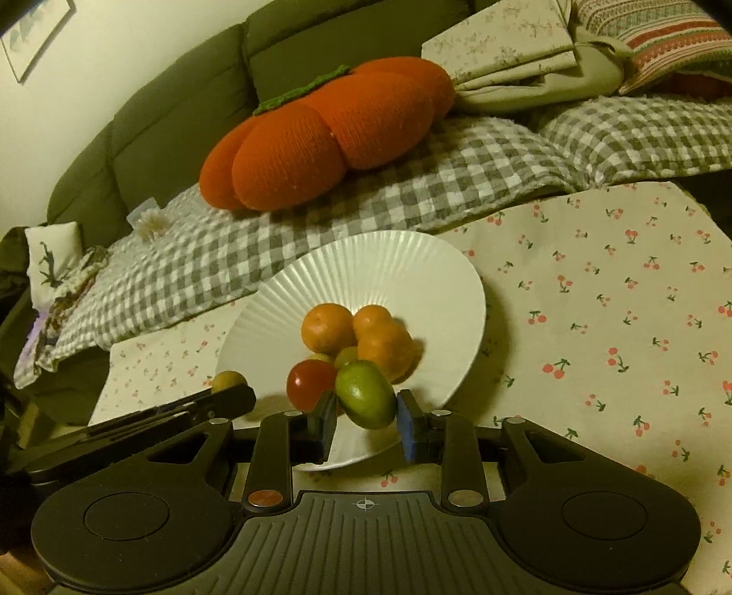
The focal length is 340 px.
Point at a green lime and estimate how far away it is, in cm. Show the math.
Position in the image: (366, 399)
Endpoints: (342, 366), (389, 425)
Apparent size = √((389 − 342)² + (425 − 366)²) = 75 px
Real size ≈ 3.2 cm
Depth = focal length × real size / apparent size = 340 × 3.2 / 75 = 14.5 cm
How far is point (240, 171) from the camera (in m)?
0.328
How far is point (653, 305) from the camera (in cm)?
18.1
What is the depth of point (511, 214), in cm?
27.8
